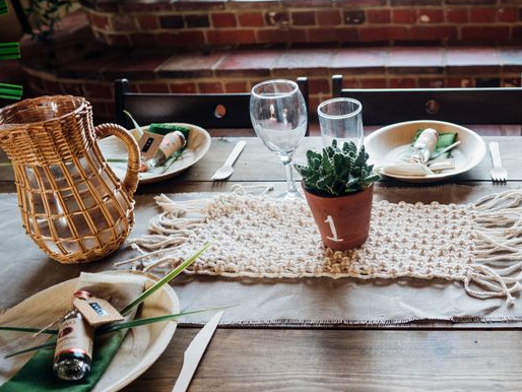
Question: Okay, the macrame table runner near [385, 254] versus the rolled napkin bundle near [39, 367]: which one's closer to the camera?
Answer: rolled napkin bundle

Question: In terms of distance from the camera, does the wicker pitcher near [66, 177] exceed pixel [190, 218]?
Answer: No.

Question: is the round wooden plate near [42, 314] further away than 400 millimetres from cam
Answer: Yes.

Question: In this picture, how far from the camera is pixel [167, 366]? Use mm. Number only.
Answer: 955

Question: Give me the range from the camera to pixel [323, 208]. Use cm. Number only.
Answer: 105.3

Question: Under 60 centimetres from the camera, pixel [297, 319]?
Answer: No.

